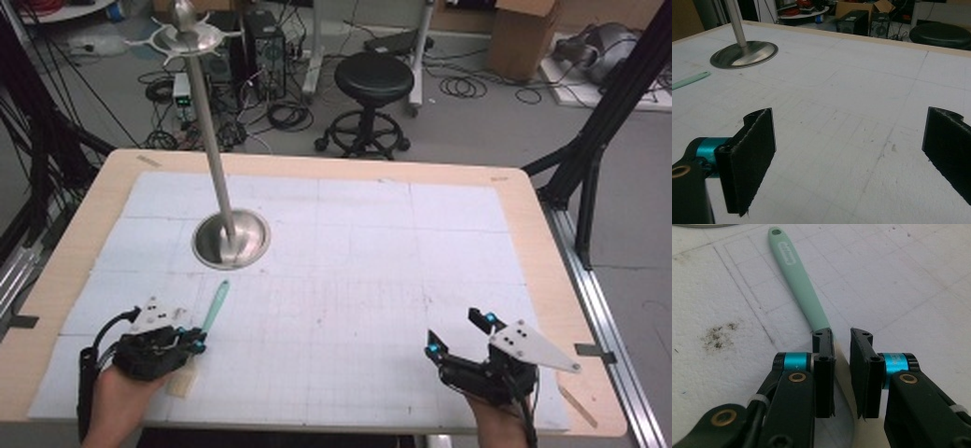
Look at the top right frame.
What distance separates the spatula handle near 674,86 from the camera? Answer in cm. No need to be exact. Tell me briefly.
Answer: The spatula handle near 674,86 appears at a camera distance of 37 cm.
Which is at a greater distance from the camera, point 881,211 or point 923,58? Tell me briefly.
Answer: Of point 881,211 and point 923,58, the one sitting further away is point 923,58.
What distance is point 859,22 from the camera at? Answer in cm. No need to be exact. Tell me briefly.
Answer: Measured from the camera, point 859,22 is 183 cm away.
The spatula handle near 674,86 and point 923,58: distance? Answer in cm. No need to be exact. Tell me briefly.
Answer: The direct distance between the spatula handle near 674,86 and point 923,58 works out to 47 cm.
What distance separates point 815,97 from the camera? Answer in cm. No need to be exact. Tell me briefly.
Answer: The camera is separated from point 815,97 by 31 cm.
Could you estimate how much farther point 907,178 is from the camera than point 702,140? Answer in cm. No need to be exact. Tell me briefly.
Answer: Subtracting the depth of point 702,140 from that of point 907,178 gives 11 cm.
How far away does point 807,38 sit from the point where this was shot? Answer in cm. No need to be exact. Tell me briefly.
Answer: The camera sees point 807,38 at a depth of 52 cm.
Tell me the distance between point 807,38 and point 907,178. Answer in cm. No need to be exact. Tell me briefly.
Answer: The distance of point 807,38 from point 907,178 is about 43 cm.
